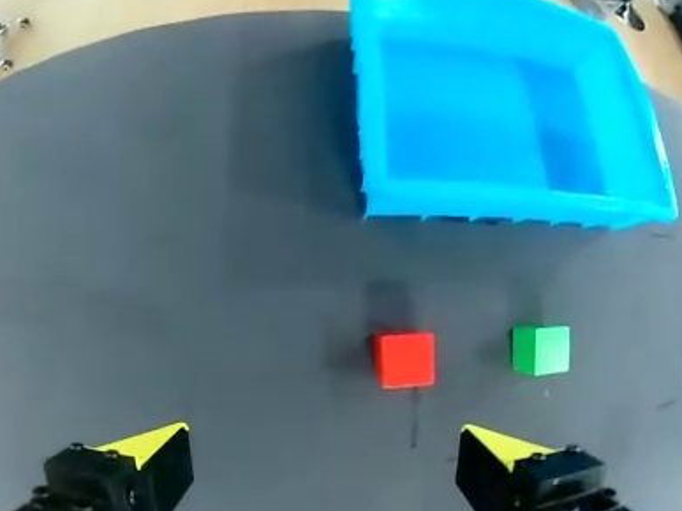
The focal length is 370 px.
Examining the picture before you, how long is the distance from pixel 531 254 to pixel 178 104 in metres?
0.278

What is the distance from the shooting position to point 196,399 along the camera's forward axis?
0.684 ft

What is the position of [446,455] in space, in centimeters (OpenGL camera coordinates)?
(7.2, -13.1, -21.4)

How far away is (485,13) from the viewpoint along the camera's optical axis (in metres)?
0.218

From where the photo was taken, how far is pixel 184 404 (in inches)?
8.15

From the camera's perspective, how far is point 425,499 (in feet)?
0.684

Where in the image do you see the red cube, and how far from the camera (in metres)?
(404,360), 0.195 metres

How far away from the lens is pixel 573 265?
9.46 inches

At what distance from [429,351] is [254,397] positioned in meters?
0.109

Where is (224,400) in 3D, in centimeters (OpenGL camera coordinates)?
(-7.2, -9.0, -21.0)

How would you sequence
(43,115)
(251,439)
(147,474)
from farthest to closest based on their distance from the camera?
(43,115) > (251,439) > (147,474)

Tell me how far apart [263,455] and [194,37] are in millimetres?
324

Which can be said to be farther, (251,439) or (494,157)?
(494,157)

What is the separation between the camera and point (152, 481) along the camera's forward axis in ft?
0.233

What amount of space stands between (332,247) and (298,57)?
0.498 ft

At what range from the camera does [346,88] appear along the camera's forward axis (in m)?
0.251

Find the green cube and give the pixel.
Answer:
[540,349]

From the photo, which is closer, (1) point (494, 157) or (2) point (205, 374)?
(2) point (205, 374)

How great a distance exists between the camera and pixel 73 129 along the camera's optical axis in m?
0.231
